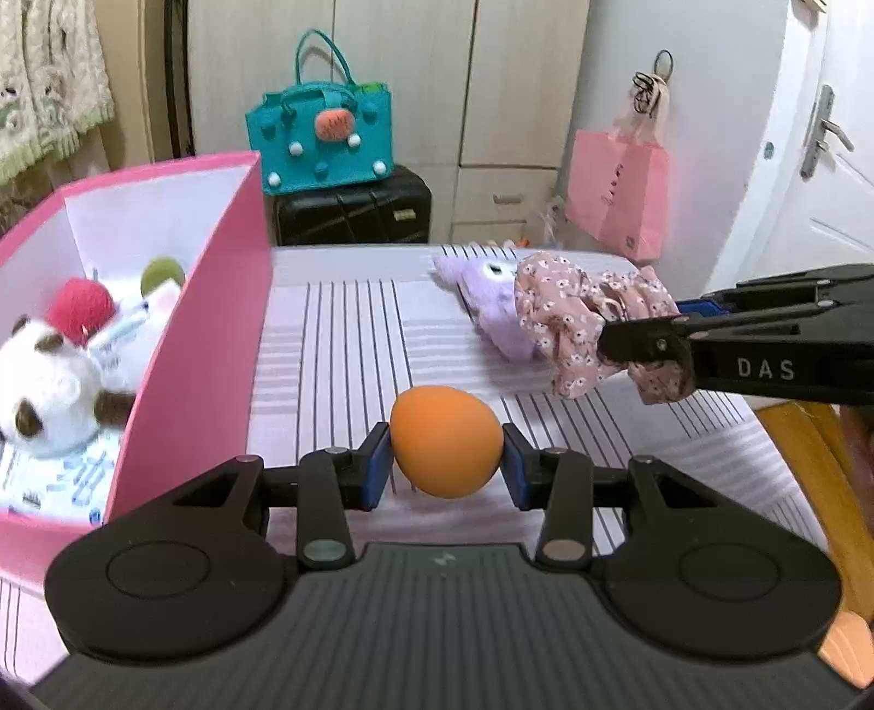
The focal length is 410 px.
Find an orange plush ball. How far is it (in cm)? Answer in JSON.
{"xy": [447, 439], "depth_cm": 13.3}
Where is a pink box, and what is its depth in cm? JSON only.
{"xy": [198, 210], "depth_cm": 27.6}
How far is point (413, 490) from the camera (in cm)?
20.0
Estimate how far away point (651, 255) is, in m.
0.817
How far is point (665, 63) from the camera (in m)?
0.671
